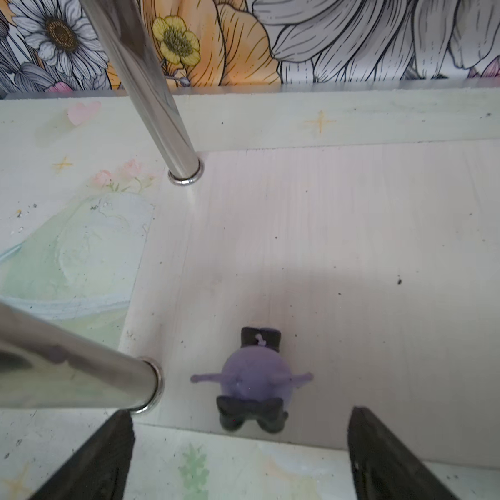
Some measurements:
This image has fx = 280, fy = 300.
| the chrome tube leg at column 114, row 16 offset above or below gripper aim (wrist camera) | up by 128 millimeters |
| finger-to-purple-and-black figurine at column 258, row 382 gap | 32 millimeters |
| required lateral move for the chrome tube leg at column 114, row 16 | left |
